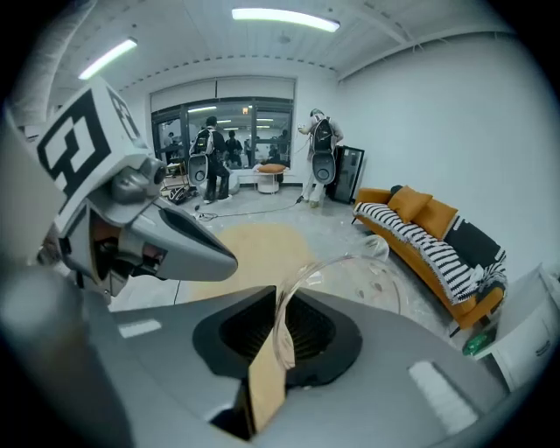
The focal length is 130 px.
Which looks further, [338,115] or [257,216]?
[338,115]

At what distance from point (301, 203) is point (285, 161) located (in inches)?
55.08

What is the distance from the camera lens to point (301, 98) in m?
2.11

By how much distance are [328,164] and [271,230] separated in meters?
1.37

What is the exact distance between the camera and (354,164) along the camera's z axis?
195.9 cm

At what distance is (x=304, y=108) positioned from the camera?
2.23 m

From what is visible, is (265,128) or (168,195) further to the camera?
(265,128)

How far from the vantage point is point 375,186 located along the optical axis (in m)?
1.78

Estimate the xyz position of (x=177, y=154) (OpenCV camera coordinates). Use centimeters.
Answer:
(-240.3, -152.0, 236.4)

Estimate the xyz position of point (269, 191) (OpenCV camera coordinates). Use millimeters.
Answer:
(-235, -568, 2490)

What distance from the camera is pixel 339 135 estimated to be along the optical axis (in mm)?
1492

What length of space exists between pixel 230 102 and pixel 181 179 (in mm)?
1978

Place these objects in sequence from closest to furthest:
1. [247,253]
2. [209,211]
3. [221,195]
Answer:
1. [247,253]
2. [209,211]
3. [221,195]

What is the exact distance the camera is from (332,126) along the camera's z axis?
1420mm

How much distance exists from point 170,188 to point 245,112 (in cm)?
228.8

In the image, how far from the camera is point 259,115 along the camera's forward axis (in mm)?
2412

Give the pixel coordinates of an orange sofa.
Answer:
[437,235]

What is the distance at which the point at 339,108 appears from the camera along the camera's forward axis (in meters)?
2.21

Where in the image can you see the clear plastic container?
[368,271]
